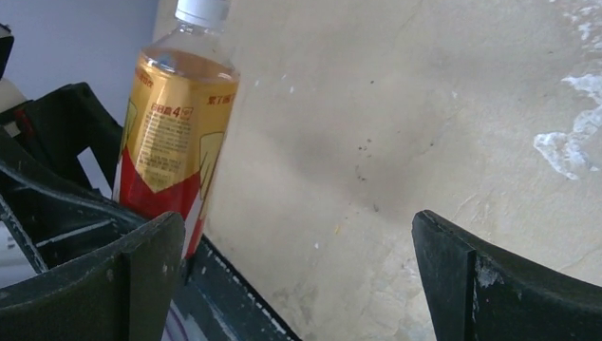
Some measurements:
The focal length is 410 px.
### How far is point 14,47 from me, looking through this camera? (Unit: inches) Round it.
27

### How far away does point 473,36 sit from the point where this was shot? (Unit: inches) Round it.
11

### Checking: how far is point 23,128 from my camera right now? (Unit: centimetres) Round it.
28

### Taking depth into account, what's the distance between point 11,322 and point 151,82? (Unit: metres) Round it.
0.20

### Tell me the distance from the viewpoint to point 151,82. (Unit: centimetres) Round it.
24

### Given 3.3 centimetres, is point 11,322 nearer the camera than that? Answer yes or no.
no

